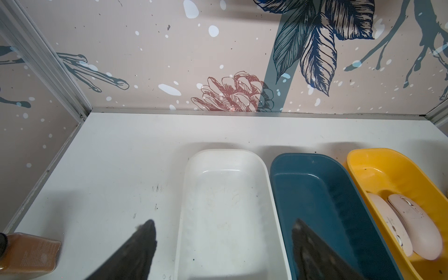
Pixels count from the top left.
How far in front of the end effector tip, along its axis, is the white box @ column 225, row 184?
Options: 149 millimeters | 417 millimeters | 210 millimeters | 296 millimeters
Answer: 210 millimeters
